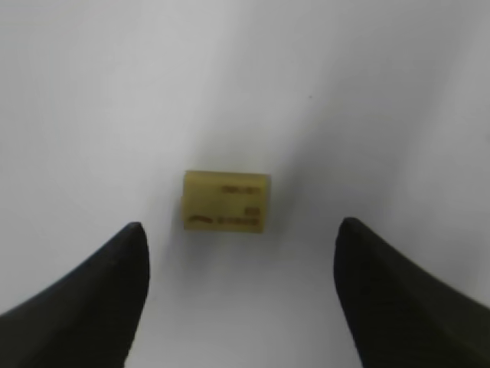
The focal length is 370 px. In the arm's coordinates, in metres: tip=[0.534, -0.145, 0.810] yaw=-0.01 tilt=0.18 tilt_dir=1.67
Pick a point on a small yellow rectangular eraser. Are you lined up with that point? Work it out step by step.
Small yellow rectangular eraser: at (225, 201)
Going straight down, the gripper lands at: (242, 222)
Gap right in the picture ≈ -0.007 m
Gap up in the picture ≈ 0.008 m
Picture right, in the arm's axes = (cos(yaw), sin(yaw)) = (cos(-0.01), sin(-0.01)) = (1.000, -0.010)
Picture up, in the arm's axes = (-sin(yaw), cos(yaw)) = (0.010, 1.000)
Move = gap right × picture right + gap up × picture up = -0.007 × (1.000, -0.010) + 0.008 × (0.010, 1.000) = (-0.007, 0.008) m
Goal = tip + move = (0.534, -0.145) + (-0.007, 0.008) = (0.527, -0.137) m
Distance to move = √((-0.007)² + 0.008²) = 0.011 m
Lined up (within 0.02 m)? 0.011 < 0.02, so yes
